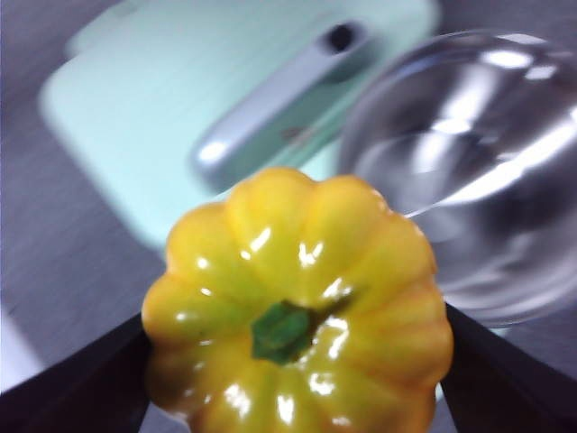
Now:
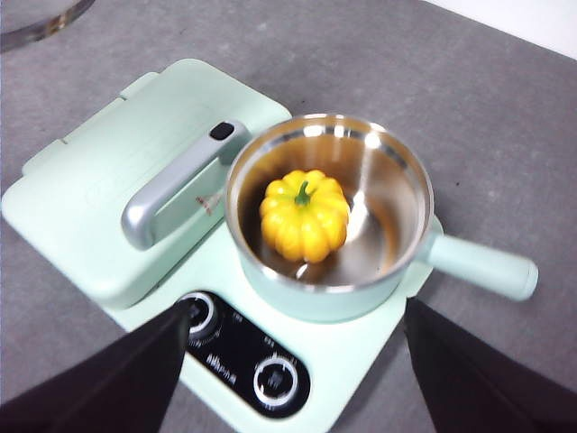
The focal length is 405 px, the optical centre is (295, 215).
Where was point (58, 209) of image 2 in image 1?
[110, 116]
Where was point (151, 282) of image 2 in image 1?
hidden
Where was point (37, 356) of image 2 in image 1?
[89, 269]
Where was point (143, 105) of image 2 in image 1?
out of view
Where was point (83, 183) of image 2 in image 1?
[141, 82]
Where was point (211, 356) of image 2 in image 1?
hidden
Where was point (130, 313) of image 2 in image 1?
hidden
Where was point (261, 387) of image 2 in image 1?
hidden
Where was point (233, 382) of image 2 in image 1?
hidden
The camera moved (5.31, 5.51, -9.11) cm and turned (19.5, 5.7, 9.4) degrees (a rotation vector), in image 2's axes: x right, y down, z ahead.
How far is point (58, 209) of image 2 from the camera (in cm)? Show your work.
Same point in image 1: (110, 116)
Lens distortion: small
With the camera's turn undone = (110, 116) rotated by (-19.5, -5.7, -9.4) degrees = (58, 290)
Parallax in y = 290 − 209 = 81 px
Pixels from centre = 290 − 215 = 75 px
Depth = (focal length × move down − pixels from centre × move ahead) / parallax = (405 × 5.51 − 75 × (-9.11)) / 81 = (2231.55 − (-683.25)) / 81 = 2914.8 / 81 = 36.0 cm
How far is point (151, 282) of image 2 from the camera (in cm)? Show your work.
Same point in image 1: hidden, so can't triangulate
Depth by eye ≈ 34.6 cm
